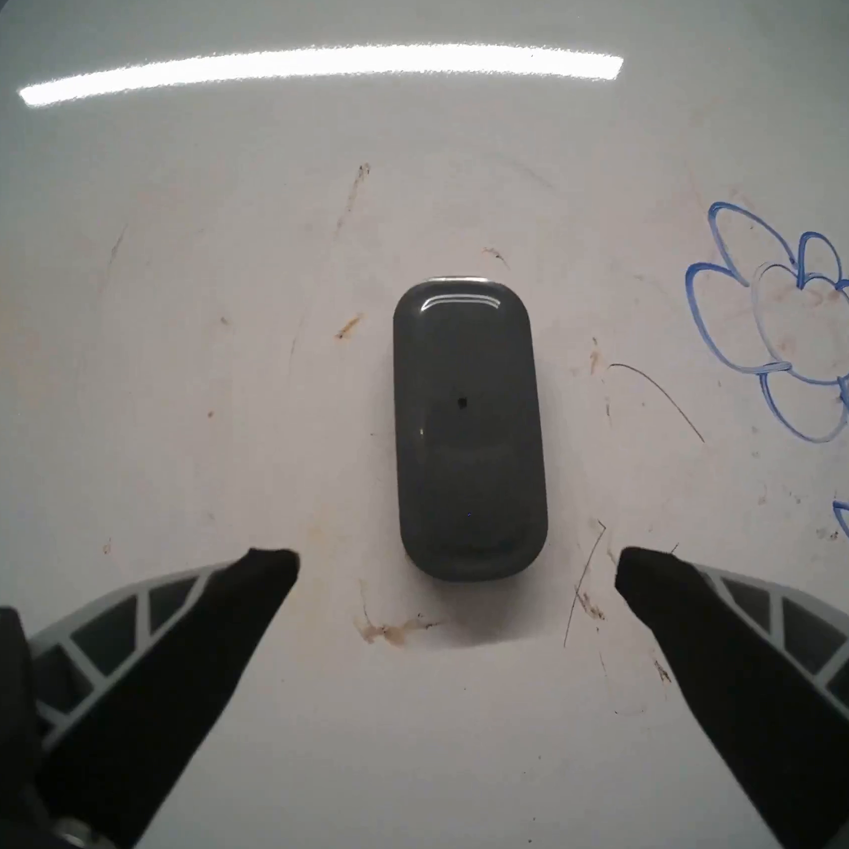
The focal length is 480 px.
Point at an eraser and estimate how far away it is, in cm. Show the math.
Pixel: (469, 437)
Endpoints: (458, 278), (477, 581)
Size in the image = sqrt((477 - 458)^2 + (581 - 278)^2) = 304 px
Actual size ≈ 12.8 cm
Distance = focal length * actual size / size in the image = 480 * 12.8 / 304 = 20.2 cm
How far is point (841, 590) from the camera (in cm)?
23.2
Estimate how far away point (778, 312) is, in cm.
26.0
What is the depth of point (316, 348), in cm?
21.9
